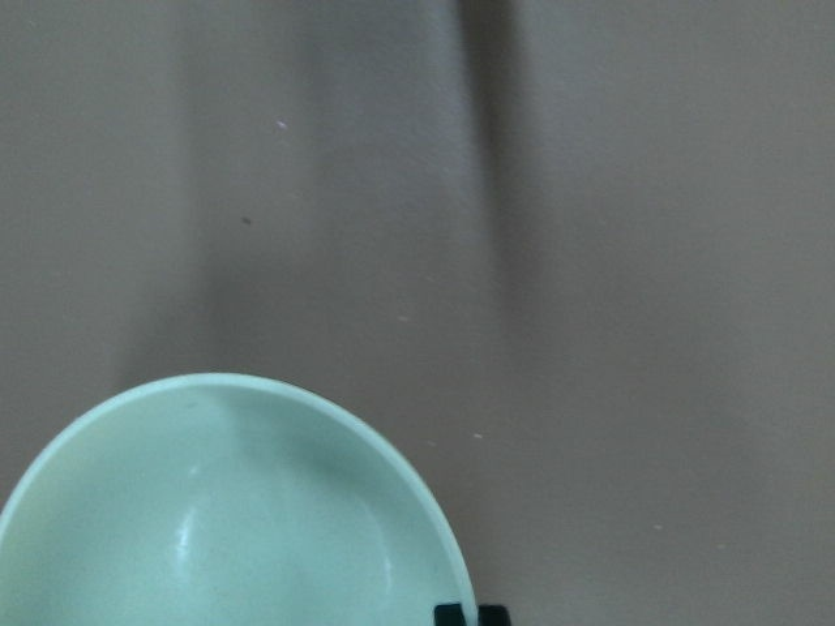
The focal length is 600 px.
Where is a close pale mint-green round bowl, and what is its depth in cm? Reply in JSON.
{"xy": [206, 498], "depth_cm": 21.3}
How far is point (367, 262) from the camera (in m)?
0.244
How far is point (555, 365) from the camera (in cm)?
23.7
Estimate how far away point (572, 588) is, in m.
0.227
